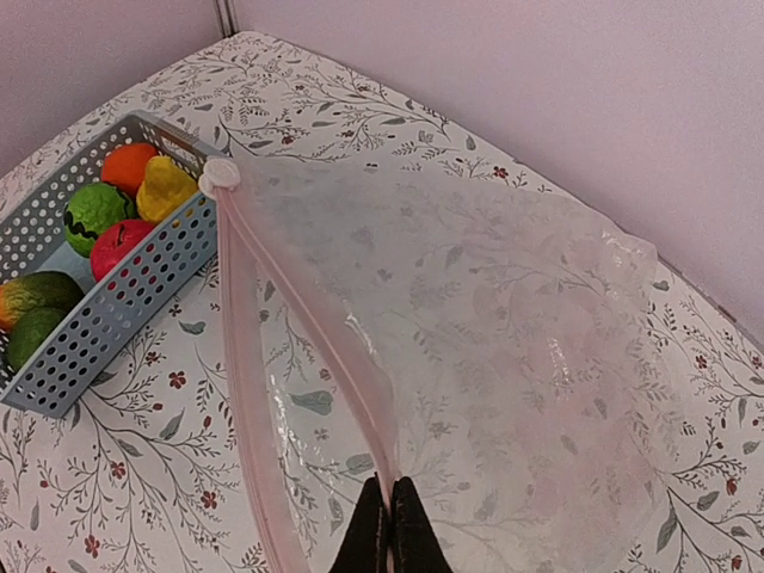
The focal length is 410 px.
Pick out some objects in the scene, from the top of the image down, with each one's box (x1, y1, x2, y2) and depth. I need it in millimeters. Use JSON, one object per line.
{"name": "gray plastic basket", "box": [0, 111, 220, 418], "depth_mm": 284}
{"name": "orange fruit", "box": [101, 143, 158, 198], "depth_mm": 358}
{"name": "yellow pear", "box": [136, 156, 198, 224], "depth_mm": 336}
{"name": "green avocado", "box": [63, 183, 137, 258], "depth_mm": 317}
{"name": "red apple", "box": [90, 220, 154, 281], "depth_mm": 301}

